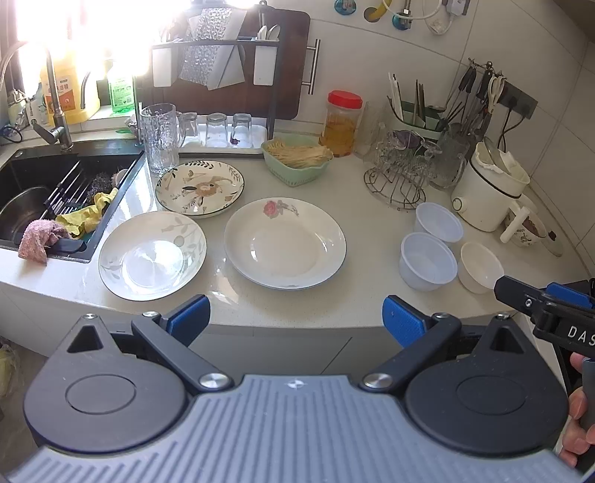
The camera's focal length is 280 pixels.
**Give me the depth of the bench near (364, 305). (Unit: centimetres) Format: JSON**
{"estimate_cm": 42.4}

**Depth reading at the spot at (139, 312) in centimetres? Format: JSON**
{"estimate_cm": 35.1}

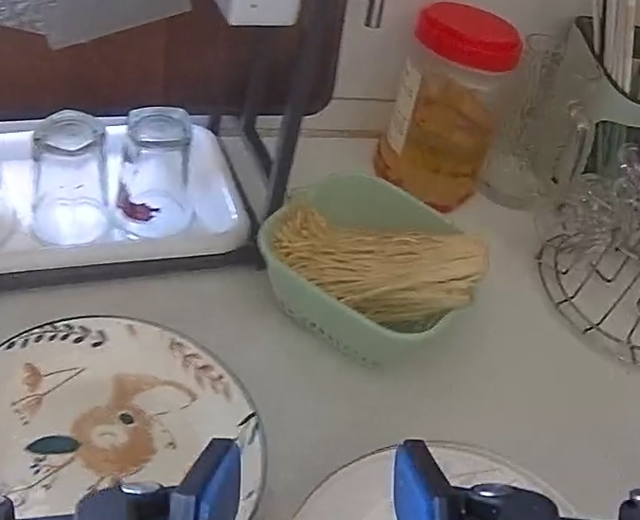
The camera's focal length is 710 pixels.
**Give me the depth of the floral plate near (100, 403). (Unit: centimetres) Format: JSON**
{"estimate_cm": 40.9}

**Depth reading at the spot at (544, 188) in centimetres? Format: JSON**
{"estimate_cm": 62.8}

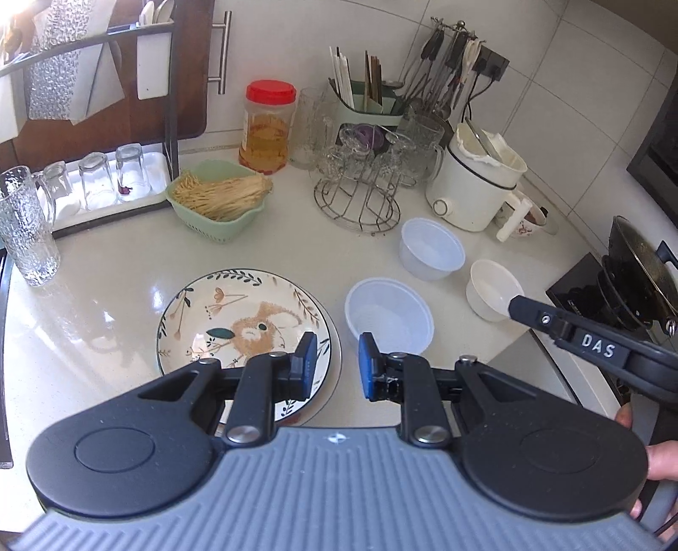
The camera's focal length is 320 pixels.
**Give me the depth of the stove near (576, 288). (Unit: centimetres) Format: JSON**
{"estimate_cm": 62.7}

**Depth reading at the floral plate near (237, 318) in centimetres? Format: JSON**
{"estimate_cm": 34.4}

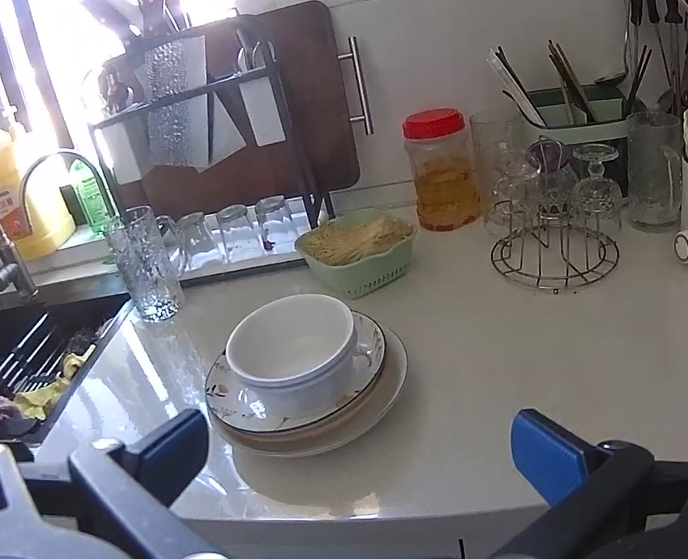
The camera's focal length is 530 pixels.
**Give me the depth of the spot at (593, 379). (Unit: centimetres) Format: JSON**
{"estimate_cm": 44.9}

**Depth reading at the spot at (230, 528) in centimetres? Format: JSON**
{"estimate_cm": 41.0}

